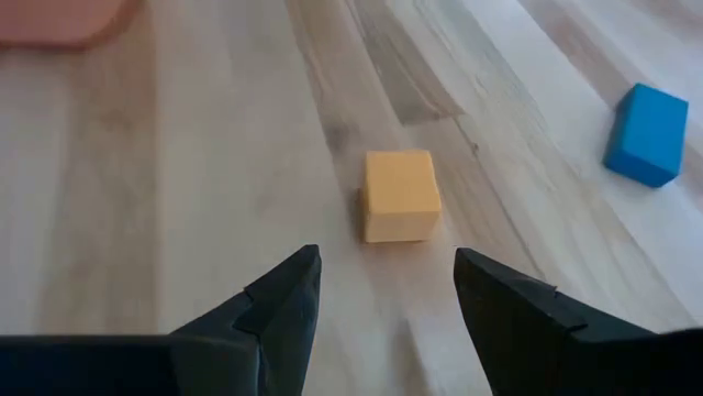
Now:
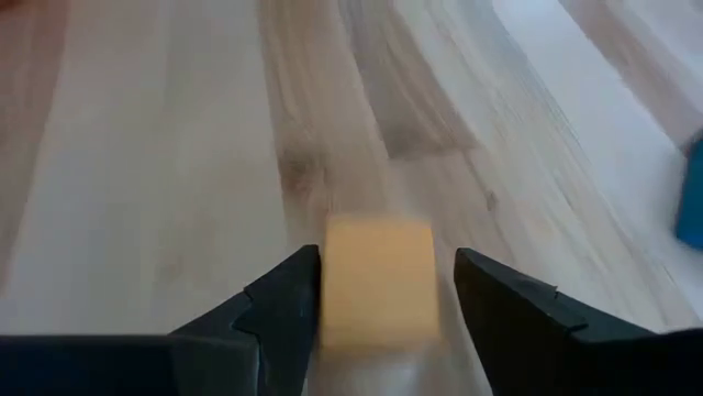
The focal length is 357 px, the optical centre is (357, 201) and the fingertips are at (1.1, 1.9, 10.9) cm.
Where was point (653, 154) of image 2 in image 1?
[592, 113]
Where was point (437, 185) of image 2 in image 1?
[436, 140]
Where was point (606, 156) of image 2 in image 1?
[558, 116]
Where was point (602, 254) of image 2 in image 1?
[553, 178]
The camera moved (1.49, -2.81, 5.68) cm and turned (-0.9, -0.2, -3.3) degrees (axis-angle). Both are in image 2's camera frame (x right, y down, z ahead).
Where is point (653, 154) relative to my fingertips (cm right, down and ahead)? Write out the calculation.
In image 1: (592, 113)
Lens distortion: small
Without the rotation = (592, 113) rotated by (0.9, 0.2, 3.3) degrees = (600, 121)
Shift in x = 600 − 653 = -53 px
Pixels from centre = 600 − 357 = 243 px
Depth = (focal length × move right − pixels from centre × move ahead) / shift = (357 × 1.49 − 243 × 5.68) / (-53) = (531.93 − 1380.24) / (-53) = -848.31 / (-53) = 16.0 cm
Right of the camera ≈ 13.4 cm
Down from the camera ≈ -2.2 cm
From the fingertips = (right, down, depth) − fingertips = (13.4, -2.2, 16.0) − (1.1, 1.9, 10.9) = (12.3, -4.1, 5.1) cm
If I closed now, would that point be between the fingertips? no
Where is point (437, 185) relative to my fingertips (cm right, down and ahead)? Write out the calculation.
In image 1: (436, 140)
Lens distortion: small
Without the rotation = (436, 140) rotated by (0.9, 0.2, 3.3) degrees = (441, 139)
Shift in y = 139 − 185 = -46 px
Pixels from centre = 139 − 201 = -62 px
Depth = (focal length × move down − pixels from centre × move ahead) / shift = (357 × (-2.81) − (-62) × 5.68) / (-46) = (-1003.17 − (-352.16)) / (-46) = -651.01 / (-46) = 14.2 cm
Right of the camera = (x − centre x) × depth / focal length = (437 − 357) × 14.2 / 357 = 3.2 cm
Down from the camera = (y − centre y) × depth / focal length = (185 − 201) × 14.2 / 357 = -0.6 cm
From the fingertips = (right, down, depth) − fingertips = (3.2, -0.6, 14.2) − (1.1, 1.9, 10.9) = (2.1, -2.5, 3.3) cm
If I closed now, would that point be between the fingertips? no
